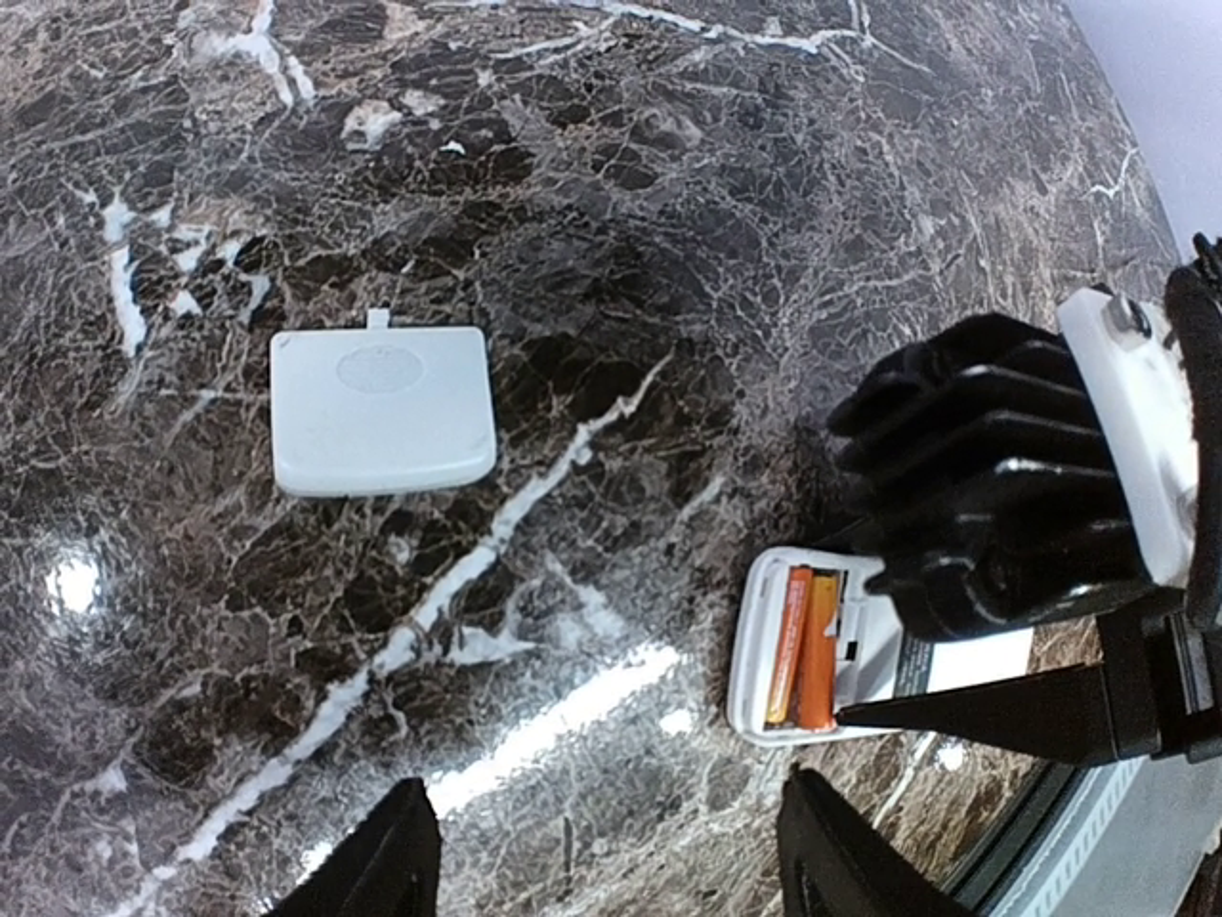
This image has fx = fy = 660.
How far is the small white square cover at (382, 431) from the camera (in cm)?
14.4
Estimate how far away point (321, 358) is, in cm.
13.2
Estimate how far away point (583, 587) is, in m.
0.156
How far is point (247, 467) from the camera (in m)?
0.128
